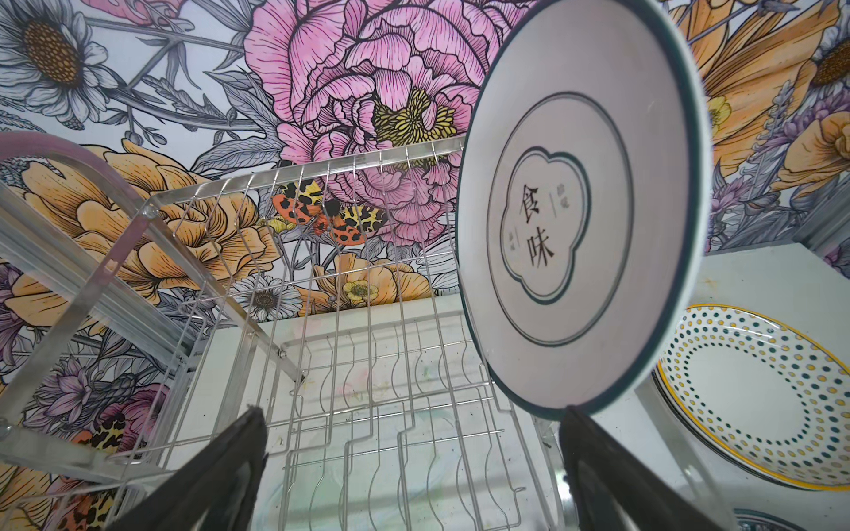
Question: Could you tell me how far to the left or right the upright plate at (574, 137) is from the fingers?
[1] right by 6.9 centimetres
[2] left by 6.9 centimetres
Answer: [1] right by 6.9 centimetres

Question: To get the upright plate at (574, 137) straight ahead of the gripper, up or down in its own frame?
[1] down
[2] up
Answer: [2] up

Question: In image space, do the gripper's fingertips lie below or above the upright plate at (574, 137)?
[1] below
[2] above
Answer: [1] below

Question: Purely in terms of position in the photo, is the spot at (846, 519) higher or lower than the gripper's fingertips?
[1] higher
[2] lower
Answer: [2] lower

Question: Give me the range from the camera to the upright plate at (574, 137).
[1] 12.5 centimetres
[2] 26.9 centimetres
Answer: [1] 12.5 centimetres

